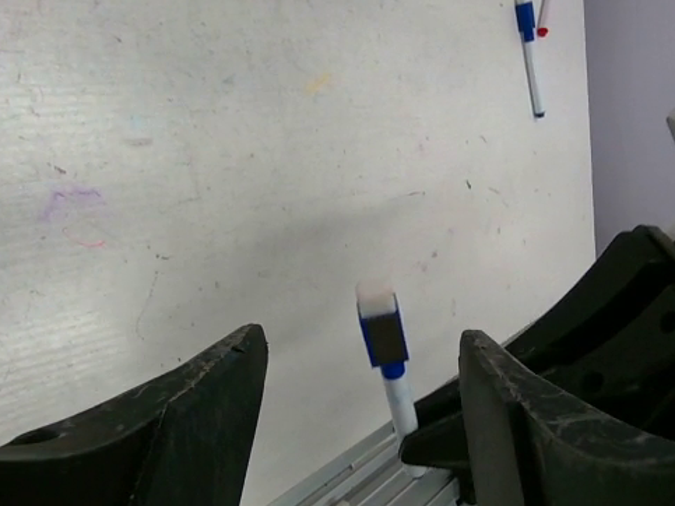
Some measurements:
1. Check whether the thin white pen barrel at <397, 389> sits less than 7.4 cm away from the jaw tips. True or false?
true
